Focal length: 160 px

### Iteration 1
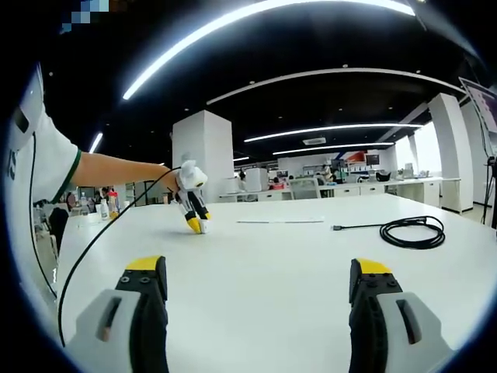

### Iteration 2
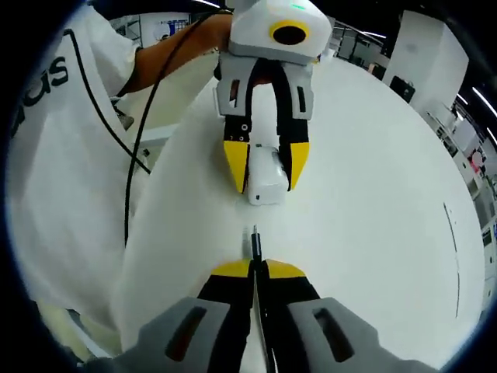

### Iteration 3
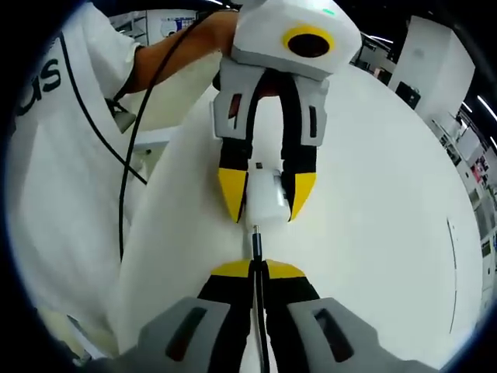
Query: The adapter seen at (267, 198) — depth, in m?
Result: Approx. 0.13 metres.
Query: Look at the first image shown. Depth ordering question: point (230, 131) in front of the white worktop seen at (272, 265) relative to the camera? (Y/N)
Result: N.
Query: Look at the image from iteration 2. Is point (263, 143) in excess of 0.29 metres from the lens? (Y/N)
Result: N.
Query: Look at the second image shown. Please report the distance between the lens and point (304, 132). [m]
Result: Approx. 0.14 metres.
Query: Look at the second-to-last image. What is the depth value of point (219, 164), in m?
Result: Approx. 0.19 metres.
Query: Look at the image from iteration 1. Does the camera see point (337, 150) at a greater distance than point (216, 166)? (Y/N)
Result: Y.
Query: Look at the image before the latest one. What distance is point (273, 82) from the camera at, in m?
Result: Approx. 0.15 metres.
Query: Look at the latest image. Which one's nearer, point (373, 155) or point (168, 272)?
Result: Point (168, 272).
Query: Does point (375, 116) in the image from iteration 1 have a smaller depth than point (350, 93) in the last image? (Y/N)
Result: N.
